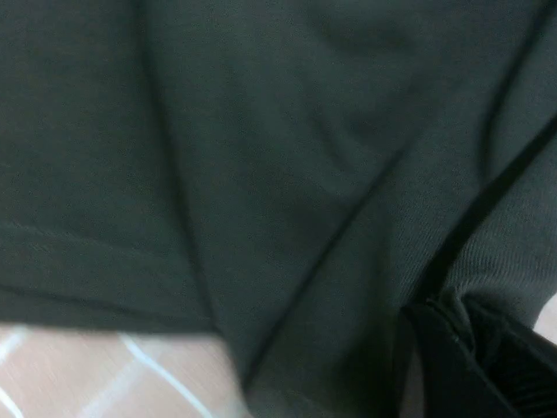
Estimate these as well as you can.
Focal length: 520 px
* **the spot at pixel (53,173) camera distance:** 7.4 inches
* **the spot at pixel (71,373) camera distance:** 7.5 inches
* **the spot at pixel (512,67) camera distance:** 8.2 inches
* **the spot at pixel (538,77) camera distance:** 7.9 inches
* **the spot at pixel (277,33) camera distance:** 7.8 inches
